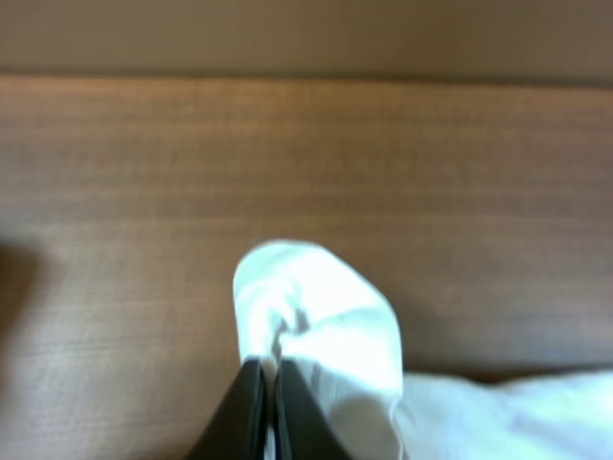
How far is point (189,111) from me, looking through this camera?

around 26.6cm

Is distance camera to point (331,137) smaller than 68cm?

yep

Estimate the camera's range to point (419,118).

around 28.8cm

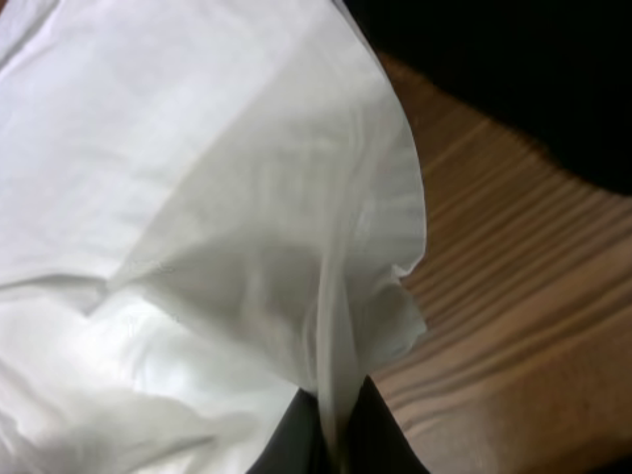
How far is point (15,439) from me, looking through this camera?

around 46.5cm

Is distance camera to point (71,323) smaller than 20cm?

nope

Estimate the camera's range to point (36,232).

around 39.1cm

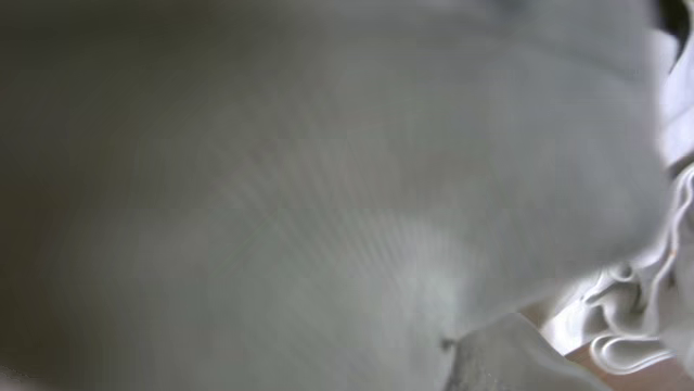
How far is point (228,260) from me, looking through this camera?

around 8.2cm

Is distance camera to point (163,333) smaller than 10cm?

yep

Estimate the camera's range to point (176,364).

around 8.4cm

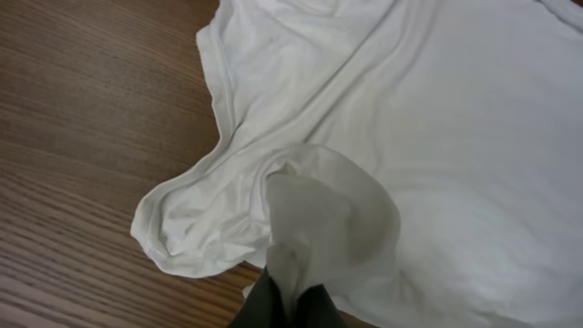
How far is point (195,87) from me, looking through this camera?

around 25.5cm

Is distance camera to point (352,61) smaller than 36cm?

yep

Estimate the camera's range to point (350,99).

around 28.2cm

